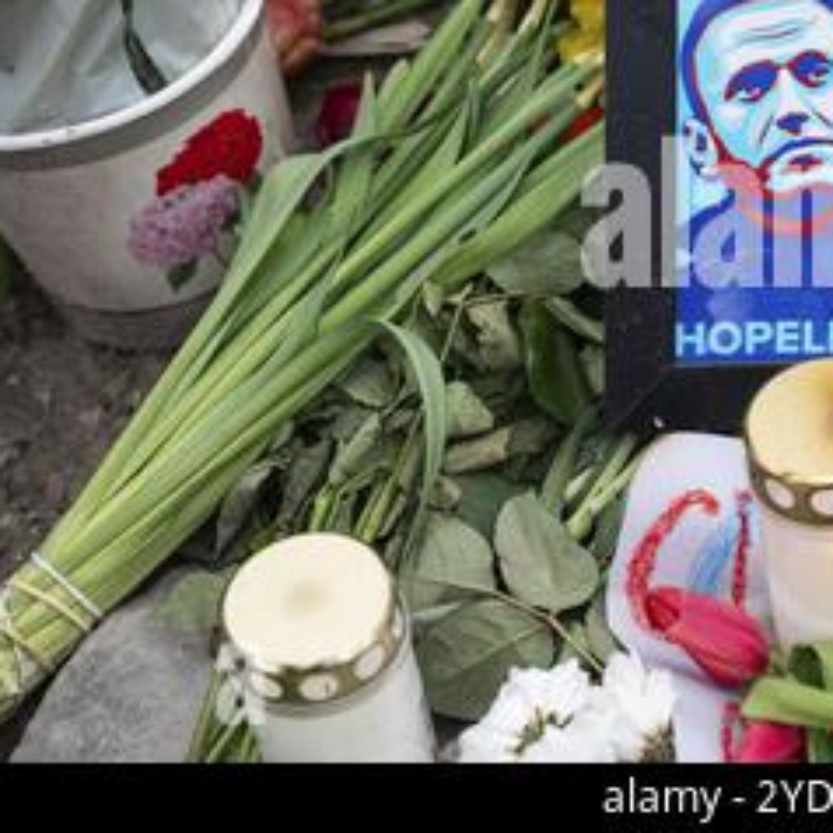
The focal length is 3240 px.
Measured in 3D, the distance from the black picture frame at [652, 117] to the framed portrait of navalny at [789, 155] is 6 cm.
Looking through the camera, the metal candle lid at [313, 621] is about 120 cm away.
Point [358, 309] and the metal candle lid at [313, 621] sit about 25 cm from each other.
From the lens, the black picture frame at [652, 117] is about 139 cm away.
